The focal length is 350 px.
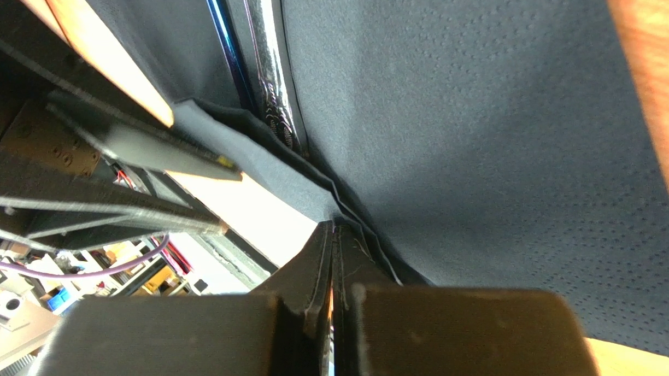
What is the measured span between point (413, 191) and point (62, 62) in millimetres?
139

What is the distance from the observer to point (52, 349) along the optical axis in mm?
31

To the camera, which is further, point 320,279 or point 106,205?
point 106,205

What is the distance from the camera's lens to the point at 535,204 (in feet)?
0.266

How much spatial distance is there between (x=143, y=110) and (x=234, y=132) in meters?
0.047

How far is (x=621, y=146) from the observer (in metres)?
0.061

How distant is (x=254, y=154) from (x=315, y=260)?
64 mm

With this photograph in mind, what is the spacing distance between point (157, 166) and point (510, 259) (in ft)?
0.530

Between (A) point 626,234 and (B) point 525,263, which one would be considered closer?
(A) point 626,234

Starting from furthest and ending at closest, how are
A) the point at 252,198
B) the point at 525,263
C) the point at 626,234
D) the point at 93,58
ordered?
1. the point at 93,58
2. the point at 252,198
3. the point at 525,263
4. the point at 626,234

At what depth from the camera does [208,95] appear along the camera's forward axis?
16.0cm

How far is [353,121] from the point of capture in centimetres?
10.5

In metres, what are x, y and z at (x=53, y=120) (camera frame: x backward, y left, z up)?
(-0.155, 0.126, 0.030)

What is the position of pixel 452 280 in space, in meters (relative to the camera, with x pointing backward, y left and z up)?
(-0.126, -0.042, -0.033)

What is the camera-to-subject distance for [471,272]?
11.5cm

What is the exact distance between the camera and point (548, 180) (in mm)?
75

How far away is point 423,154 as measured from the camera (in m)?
0.094
